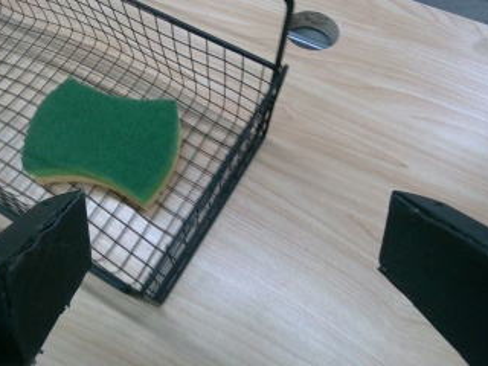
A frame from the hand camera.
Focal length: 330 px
Query: From where this photo was taken, how far away is the green sponge @ (102,139)?
Result: 219 mm
Query: How long is the green sponge @ (102,139) in actual size?
Result: 102 mm
